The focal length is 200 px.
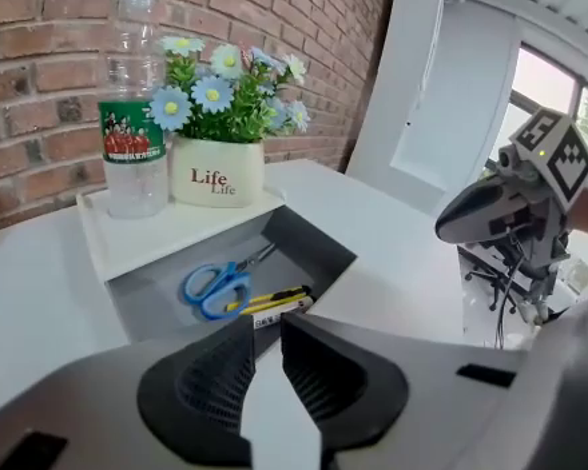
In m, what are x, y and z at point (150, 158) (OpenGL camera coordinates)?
(-0.130, 0.069, -0.146)

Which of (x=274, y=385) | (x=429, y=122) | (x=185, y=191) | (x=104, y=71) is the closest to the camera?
(x=104, y=71)

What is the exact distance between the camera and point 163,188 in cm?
18.4

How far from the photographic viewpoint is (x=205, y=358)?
6.4cm

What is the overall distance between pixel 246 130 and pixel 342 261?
0.194m

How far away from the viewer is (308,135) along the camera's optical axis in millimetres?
793

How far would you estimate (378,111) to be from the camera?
1.012m

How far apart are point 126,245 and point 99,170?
0.879ft

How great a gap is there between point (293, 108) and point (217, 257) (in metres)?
0.200

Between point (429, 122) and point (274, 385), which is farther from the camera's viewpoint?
point (429, 122)

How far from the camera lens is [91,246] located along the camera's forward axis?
4.49 inches

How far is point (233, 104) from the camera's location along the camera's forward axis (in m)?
0.156

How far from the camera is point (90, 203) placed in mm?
153

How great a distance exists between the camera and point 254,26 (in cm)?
33.0

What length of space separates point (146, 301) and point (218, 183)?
14.6 centimetres

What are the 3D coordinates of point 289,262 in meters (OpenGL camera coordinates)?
(-0.006, -0.039, -0.284)

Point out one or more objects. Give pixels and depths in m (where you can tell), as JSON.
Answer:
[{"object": "flower pot", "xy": [217, 171], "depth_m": 0.196}, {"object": "water bottle", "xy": [135, 108]}, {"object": "brick wall", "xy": [4, 0]}]

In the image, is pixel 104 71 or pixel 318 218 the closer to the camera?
pixel 104 71
